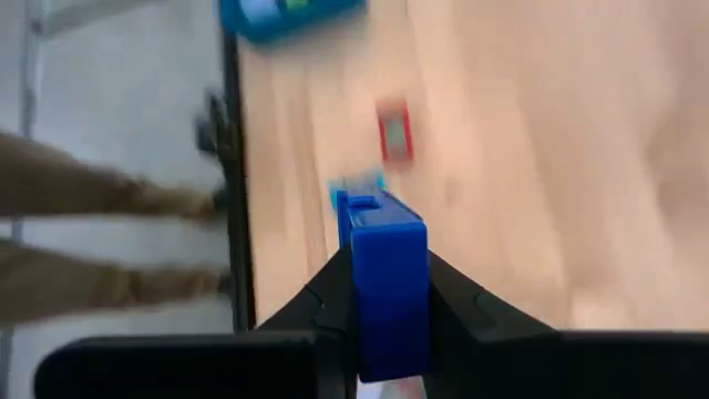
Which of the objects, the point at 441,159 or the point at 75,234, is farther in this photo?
the point at 75,234

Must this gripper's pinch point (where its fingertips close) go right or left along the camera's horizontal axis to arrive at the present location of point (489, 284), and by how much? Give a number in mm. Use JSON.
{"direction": "right", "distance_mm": 128}

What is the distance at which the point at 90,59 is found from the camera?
1.803 meters

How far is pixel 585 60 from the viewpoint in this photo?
1.275ft

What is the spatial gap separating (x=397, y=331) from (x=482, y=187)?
1.106 feet

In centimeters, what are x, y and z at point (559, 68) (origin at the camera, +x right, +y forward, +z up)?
(22.9, 39.4, 14.2)

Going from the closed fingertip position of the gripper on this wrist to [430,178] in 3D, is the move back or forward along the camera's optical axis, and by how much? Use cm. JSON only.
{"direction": "forward", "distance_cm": 29.6}

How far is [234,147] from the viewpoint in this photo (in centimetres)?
46.8

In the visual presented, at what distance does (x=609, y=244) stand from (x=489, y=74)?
0.718 feet

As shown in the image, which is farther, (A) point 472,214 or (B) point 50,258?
(B) point 50,258

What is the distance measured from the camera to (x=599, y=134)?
0.369 meters

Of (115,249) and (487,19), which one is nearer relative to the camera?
(487,19)

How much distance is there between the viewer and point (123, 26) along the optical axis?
5.877 feet

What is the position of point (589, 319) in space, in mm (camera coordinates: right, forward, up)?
(223, 336, -116)

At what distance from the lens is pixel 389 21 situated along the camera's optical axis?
1.517 feet

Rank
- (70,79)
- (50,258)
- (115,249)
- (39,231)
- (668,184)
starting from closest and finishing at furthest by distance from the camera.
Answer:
(668,184)
(50,258)
(115,249)
(39,231)
(70,79)

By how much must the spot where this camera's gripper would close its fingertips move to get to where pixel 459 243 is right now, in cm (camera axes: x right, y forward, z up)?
(10.2, 27.2, -3.1)

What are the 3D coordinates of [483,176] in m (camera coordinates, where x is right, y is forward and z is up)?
(0.142, 0.390, 0.022)

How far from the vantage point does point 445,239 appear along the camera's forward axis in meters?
0.386

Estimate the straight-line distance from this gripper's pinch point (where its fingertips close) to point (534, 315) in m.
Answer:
0.307

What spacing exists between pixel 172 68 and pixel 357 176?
1579 millimetres

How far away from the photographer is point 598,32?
1.285ft

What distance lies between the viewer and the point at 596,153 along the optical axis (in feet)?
1.202

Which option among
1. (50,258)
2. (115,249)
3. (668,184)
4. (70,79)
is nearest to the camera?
(668,184)

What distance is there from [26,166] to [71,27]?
177.2cm

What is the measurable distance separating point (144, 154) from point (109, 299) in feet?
3.062

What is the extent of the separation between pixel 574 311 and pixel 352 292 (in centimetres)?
35.2
